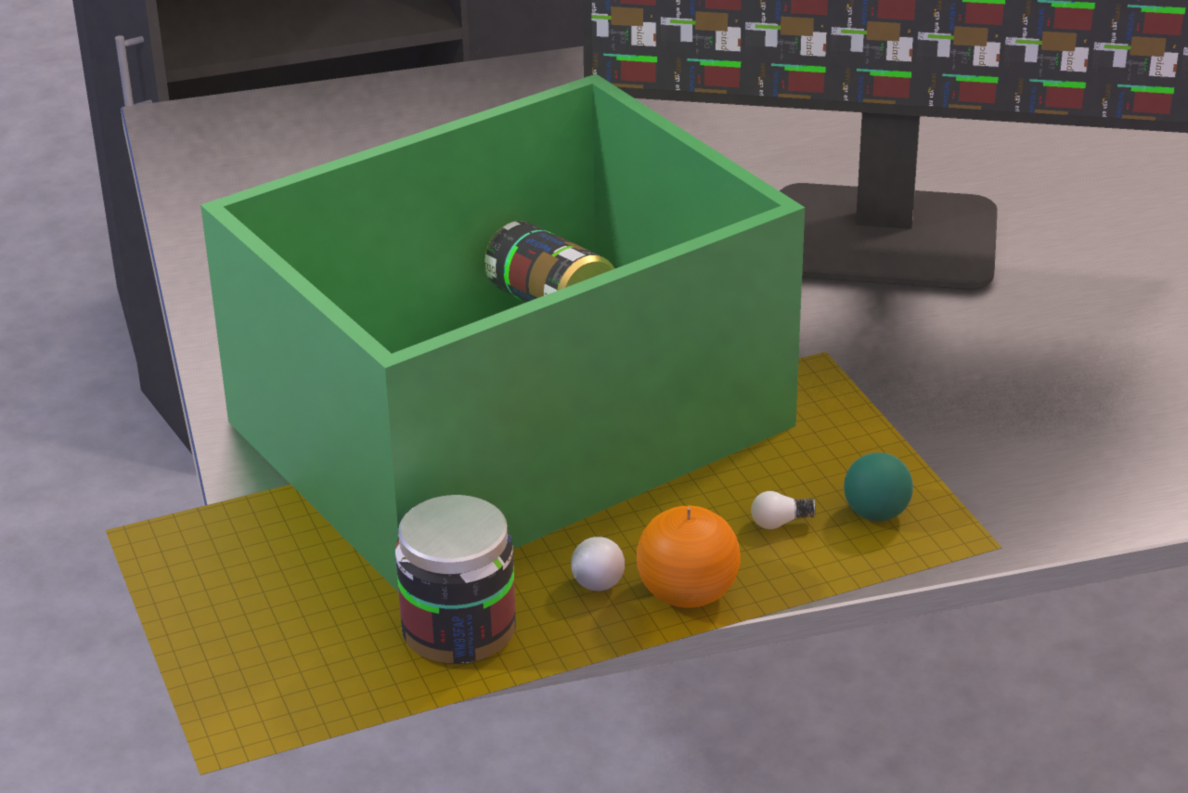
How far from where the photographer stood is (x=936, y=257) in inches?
88.81

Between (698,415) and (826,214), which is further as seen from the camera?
(826,214)

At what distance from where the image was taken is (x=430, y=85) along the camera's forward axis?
102.02 inches

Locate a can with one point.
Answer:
[537, 261]

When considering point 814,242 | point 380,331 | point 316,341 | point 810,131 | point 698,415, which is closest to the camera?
point 316,341

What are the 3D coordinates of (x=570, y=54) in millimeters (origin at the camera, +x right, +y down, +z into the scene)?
(-27, -388, 2650)

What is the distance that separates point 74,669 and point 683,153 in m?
1.346

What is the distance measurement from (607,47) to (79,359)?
5.240 ft

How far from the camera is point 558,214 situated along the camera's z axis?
2159mm

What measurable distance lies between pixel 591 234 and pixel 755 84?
0.216 metres

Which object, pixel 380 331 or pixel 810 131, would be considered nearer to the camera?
pixel 380 331

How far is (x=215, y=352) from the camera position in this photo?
7.076 ft

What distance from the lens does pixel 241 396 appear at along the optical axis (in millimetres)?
2014

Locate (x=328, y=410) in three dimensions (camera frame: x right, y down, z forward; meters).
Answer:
(-0.211, 0.011, 1.859)

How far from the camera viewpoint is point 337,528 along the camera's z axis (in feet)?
6.334

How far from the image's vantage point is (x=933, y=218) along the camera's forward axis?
7.601 ft

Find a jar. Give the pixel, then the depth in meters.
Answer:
[456,579], 1.742 meters

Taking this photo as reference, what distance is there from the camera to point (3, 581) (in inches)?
123.77

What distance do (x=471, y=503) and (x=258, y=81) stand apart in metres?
1.979
